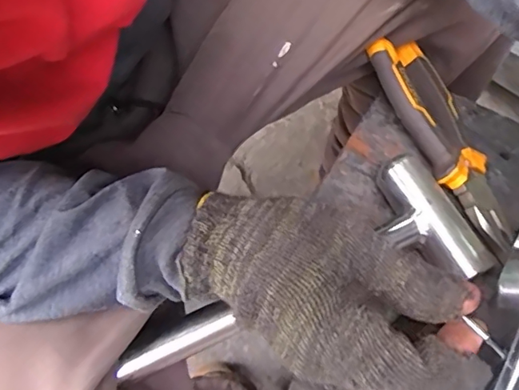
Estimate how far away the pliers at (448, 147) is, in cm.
39.2
